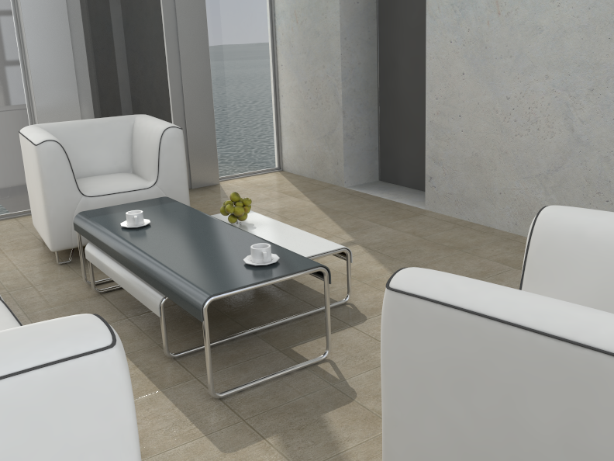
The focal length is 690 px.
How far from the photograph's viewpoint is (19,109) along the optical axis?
478 centimetres

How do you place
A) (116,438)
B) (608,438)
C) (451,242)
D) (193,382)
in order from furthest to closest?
(451,242)
(193,382)
(116,438)
(608,438)

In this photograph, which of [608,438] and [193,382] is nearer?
[608,438]

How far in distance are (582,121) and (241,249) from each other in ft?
6.46

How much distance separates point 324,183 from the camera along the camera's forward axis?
5524mm

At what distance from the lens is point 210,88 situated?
17.8 feet

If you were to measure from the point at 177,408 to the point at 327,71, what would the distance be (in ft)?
11.4

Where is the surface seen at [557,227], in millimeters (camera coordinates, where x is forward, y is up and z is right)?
(1911, 10, 699)

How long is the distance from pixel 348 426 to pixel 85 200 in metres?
2.25

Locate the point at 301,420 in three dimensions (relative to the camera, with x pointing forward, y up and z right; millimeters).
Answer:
(2249, -616, -16)

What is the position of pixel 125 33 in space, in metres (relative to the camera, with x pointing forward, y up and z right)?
(4.99, 1.43, -1.32)

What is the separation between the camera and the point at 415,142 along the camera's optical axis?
5.11 metres

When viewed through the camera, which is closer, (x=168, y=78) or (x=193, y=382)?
(x=193, y=382)

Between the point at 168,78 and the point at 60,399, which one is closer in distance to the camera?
the point at 60,399

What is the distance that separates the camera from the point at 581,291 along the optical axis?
6.09ft

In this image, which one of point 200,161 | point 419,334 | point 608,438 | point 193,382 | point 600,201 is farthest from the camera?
point 200,161

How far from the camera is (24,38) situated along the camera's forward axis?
4.62 m

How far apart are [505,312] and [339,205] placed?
3.55 meters

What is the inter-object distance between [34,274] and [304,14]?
2.91 m

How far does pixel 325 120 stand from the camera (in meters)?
5.40

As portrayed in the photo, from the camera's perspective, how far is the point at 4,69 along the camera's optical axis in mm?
4670

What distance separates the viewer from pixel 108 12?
16.1 ft

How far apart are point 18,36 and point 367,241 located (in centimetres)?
276
